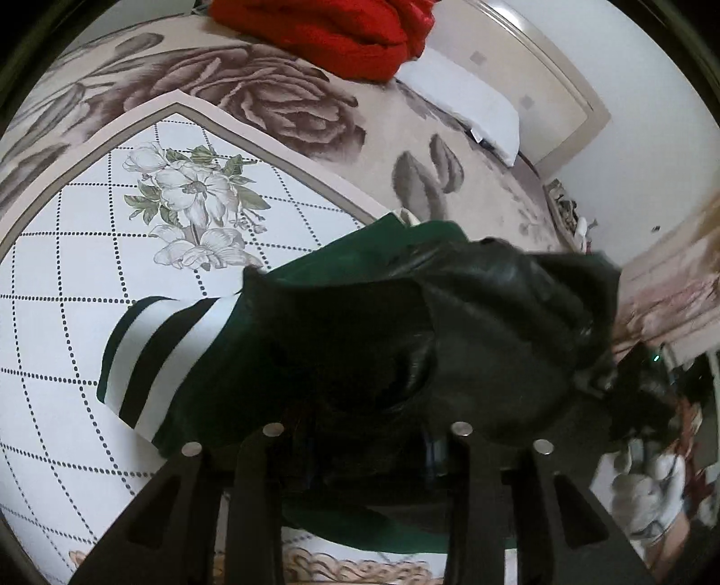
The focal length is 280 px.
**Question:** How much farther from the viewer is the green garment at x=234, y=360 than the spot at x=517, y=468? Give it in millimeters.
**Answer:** 51mm

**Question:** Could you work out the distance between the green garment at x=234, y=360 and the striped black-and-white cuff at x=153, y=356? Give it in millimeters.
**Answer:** 38mm

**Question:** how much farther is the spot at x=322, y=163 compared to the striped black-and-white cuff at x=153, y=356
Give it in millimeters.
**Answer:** 201mm

